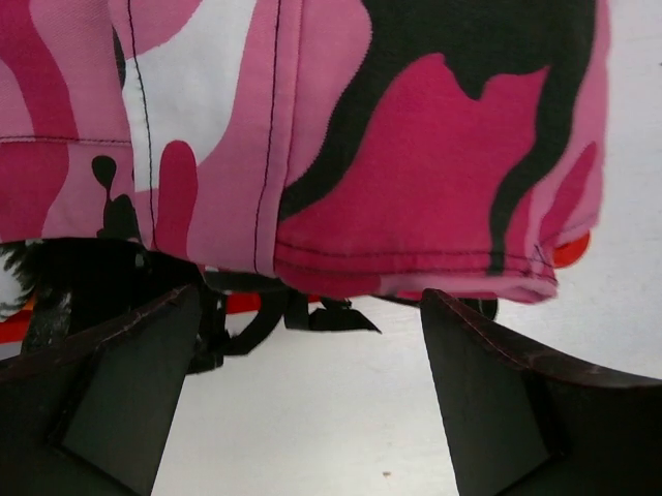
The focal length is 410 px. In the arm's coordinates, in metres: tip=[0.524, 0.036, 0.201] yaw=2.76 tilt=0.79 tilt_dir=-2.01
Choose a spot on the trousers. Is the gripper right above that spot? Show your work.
Trousers: at (414, 197)
Spot straight below the gripper: (308, 296)
Offset right in the picture ≈ 0.037 m
Offset up in the picture ≈ 0.036 m
Picture right, in the arm's axes = (cos(yaw), sin(yaw)) = (cos(2.76), sin(2.76)) = (-0.928, 0.372)
Picture up, in the arm's axes = (-sin(yaw), cos(yaw)) = (-0.372, -0.928)
Move = offset right · picture right + offset up · picture up = 0.037 · (-0.928, 0.372) + 0.036 · (-0.372, -0.928) = (-0.048, -0.020) m
New position = tip + move = (0.524, 0.036) + (-0.048, -0.020) = (0.476, 0.016) m
Distance to move = √((-0.048)² + (-0.020)²) = 0.052 m
Lined up (within 0.02 m)? 0.052 ≥ 0.02, so no
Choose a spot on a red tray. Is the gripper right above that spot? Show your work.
Red tray: at (249, 302)
Spot straight below the gripper: (308, 296)
Offset right in the picture ≈ -0.037 m
Offset up in the picture ≈ -0.028 m
Picture right, in the arm's axes = (cos(yaw), sin(yaw)) = (cos(2.76), sin(2.76)) = (-0.928, 0.372)
Picture up, in the arm's axes = (-sin(yaw), cos(yaw)) = (-0.372, -0.928)
Move = offset right · picture right + offset up · picture up = -0.037 · (-0.928, 0.372) + (-0.028) · (-0.372, -0.928) = (0.045, 0.012) m
New position = tip + move = (0.524, 0.036) + (0.045, 0.012) = (0.569, 0.048) m
Distance to move = √(0.045² + 0.012²) = 0.047 m
Lined up (within 0.02 m)? 0.047 ≥ 0.02, so no
